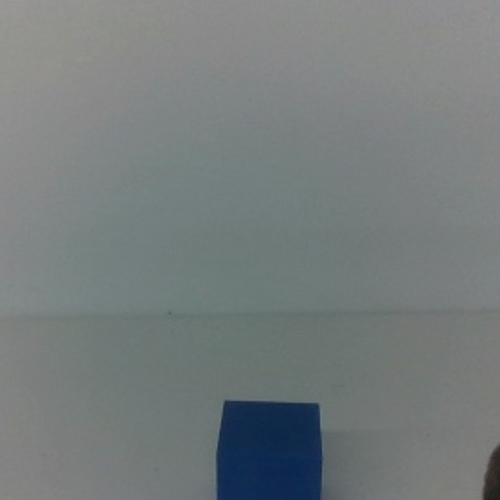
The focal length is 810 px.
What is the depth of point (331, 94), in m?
0.58
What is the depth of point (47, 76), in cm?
57.5
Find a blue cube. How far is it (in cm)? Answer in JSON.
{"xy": [270, 430], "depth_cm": 40.0}
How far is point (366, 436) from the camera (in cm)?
48.9
